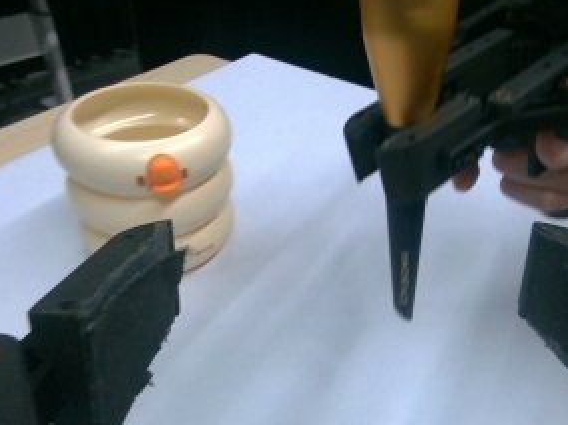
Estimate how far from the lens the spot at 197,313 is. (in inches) The camera is 10.8 inches from the spot at 197,313.
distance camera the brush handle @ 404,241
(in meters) Depth: 0.163 meters.
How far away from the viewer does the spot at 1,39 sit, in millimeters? Somewhere near 1611 millimeters.
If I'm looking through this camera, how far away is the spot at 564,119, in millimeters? I'd say 141 millimeters.
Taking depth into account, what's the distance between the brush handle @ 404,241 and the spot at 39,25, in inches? It's about 72.7 inches.
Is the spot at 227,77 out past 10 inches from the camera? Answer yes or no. yes
